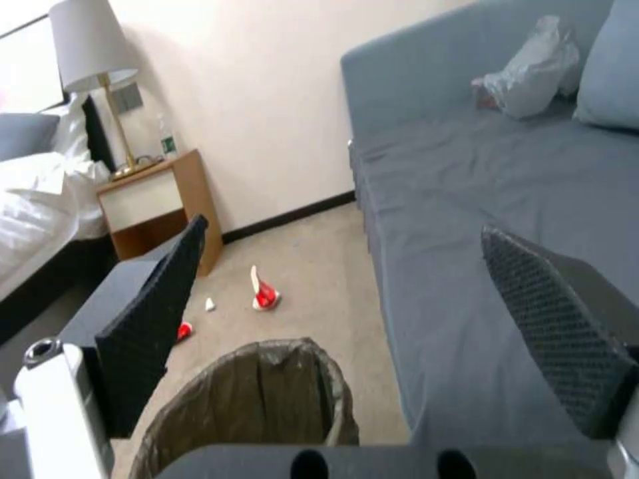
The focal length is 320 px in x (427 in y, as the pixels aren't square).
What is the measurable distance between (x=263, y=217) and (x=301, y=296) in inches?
28.03

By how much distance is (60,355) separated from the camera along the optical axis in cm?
6.8

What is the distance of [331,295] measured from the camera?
1.071 metres

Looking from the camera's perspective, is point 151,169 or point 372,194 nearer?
point 372,194

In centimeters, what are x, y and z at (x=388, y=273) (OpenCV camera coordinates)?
(9.4, 3.6, 45.5)

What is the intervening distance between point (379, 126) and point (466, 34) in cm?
43.6

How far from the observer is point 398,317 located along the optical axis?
1.259 feet

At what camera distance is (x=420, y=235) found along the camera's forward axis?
503 mm

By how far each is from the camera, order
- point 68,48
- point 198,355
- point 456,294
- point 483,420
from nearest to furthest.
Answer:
point 483,420 → point 456,294 → point 198,355 → point 68,48

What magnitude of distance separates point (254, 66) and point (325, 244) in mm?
719

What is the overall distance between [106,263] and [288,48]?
3.708 ft

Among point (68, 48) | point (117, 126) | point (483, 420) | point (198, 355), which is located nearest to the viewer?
point (483, 420)

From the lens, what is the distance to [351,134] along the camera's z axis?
162.5 cm

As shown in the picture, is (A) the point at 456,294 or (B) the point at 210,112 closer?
(A) the point at 456,294

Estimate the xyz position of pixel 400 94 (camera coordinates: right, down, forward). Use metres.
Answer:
(0.345, -0.473, 1.408)

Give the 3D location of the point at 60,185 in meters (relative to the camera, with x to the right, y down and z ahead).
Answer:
(-0.933, -0.144, 1.154)

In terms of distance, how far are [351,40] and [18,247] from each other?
55.32 inches

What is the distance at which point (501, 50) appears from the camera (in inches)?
47.19

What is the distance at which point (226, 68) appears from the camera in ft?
5.003

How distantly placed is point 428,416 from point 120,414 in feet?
0.864

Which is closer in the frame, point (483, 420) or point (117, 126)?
point (483, 420)

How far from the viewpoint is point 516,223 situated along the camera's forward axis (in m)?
0.457

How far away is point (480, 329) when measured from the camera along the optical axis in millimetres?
315
